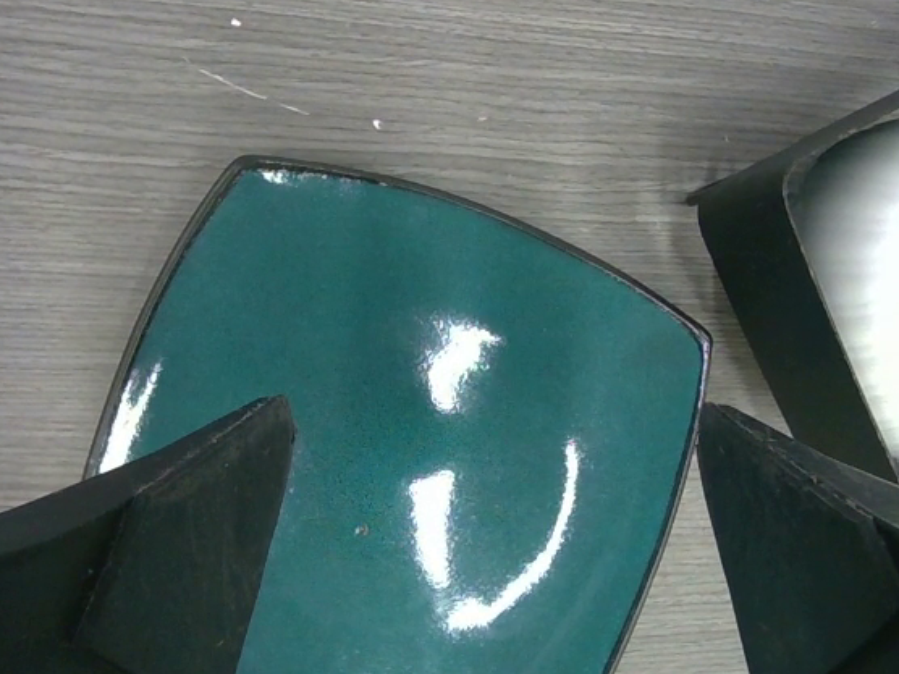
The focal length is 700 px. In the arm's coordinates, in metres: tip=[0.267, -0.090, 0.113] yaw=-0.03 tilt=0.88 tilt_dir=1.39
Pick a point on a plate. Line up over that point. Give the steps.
Plate: pixel (487, 372)
Where the gripper would land: (447, 385)
Offset right in the image ≈ 0.014 m
Offset up in the image ≈ 0.004 m
Image right, in the arm's axes = (cos(yaw), sin(yaw)) = (cos(-0.03), sin(-0.03)) = (1.000, -0.030)
Image up, in the arm's axes = (-sin(yaw), cos(yaw)) = (0.030, 1.000)
Move = offset right × image right + offset up × image up = 0.014 × (1.000, -0.030) + 0.004 × (0.030, 1.000) = (0.014, 0.004) m
Goal = tip + move = (0.267, -0.090) + (0.014, 0.004) = (0.281, -0.086) m
Distance to move = √(0.014² + 0.004²) = 0.015 m
Lined up to begin with (within 0.02 m)? 0.015 < 0.02, so yes
